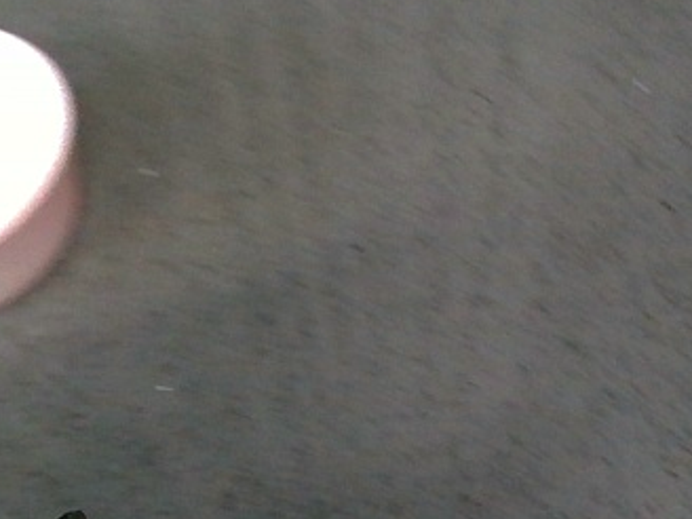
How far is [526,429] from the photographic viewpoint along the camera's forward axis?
0.277 m

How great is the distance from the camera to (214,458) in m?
0.277

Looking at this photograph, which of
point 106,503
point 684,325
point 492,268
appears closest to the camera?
point 106,503

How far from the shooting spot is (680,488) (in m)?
0.262

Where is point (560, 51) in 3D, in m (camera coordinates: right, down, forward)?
(0.096, -0.093, 0.385)

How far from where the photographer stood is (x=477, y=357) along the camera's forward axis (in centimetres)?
29.5

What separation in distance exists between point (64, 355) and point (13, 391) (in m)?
0.021

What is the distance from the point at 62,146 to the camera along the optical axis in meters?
0.305

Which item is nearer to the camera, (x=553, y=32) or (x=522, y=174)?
(x=522, y=174)

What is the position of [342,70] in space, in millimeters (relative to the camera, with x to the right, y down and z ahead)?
(-1, -83, 384)

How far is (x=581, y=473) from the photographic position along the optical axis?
0.877ft

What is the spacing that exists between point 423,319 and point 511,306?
33 mm

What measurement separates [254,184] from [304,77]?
0.213 feet

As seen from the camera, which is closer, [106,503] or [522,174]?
[106,503]

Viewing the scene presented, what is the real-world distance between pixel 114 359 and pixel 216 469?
5.9 cm

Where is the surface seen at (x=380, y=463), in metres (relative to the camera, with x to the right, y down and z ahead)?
(0.012, 0.067, 0.273)

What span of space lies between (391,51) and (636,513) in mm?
230

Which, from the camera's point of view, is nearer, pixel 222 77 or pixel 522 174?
pixel 522 174

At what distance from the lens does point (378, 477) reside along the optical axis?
270 mm

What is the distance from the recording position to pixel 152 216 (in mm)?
341

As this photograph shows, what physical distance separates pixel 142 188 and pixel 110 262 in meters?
0.037

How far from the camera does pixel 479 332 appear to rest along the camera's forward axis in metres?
0.301

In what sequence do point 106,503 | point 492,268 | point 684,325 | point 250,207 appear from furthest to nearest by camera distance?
point 250,207
point 492,268
point 684,325
point 106,503
